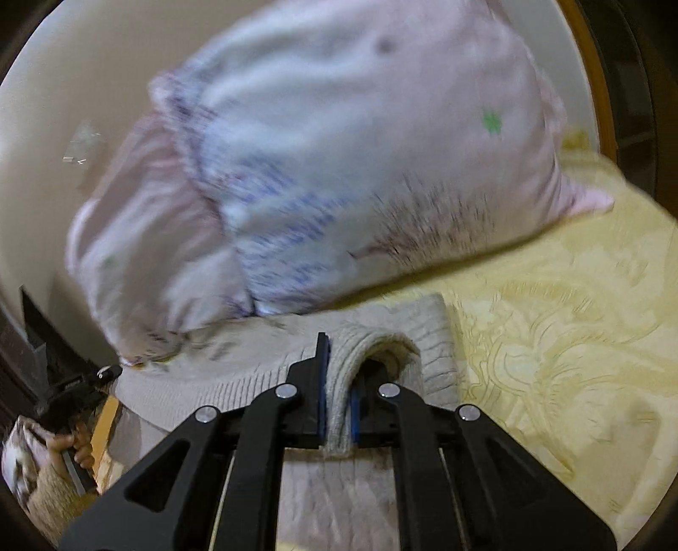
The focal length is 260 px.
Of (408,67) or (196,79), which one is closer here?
(408,67)

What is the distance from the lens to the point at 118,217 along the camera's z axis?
266 millimetres

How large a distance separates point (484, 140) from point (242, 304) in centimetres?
33.7

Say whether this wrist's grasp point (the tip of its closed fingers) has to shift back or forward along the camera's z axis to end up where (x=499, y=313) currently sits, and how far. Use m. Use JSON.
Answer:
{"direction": "forward", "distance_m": 0.053}

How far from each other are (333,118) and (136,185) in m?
0.277

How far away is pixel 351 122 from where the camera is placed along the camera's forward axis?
0.183 meters

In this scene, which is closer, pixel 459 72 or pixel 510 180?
pixel 459 72

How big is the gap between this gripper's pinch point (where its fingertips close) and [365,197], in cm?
13.3

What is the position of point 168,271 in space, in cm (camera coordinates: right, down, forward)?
(-24.6, -0.6, 32.1)

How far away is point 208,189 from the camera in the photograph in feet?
0.908

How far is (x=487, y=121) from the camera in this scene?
6.28 inches

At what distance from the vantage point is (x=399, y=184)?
201mm

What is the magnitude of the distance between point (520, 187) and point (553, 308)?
4.38 inches

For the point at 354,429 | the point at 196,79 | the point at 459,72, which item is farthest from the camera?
the point at 196,79

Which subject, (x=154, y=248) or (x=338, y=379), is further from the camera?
(x=154, y=248)

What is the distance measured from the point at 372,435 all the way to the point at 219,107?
0.306 m

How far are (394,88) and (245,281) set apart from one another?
0.279 metres

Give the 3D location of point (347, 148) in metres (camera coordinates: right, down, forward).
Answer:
(0.008, -0.103, 0.194)

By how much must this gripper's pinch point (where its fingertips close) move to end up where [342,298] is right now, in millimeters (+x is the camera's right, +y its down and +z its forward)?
(4, -11, 158)

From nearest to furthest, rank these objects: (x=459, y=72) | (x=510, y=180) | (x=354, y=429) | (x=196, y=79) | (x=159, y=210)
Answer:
(x=354, y=429), (x=459, y=72), (x=510, y=180), (x=196, y=79), (x=159, y=210)

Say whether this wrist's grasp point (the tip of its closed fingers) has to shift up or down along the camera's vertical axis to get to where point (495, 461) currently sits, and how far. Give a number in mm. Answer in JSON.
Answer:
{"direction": "down", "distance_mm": 19}

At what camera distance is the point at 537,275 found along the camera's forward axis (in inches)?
7.15

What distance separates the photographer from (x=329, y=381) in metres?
0.091

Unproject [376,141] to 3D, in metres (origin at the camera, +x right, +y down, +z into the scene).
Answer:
(0.031, -0.107, 0.186)

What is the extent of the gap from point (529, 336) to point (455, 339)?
0.203 feet

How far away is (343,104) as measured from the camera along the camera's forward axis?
0.587 feet

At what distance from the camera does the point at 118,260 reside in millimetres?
287
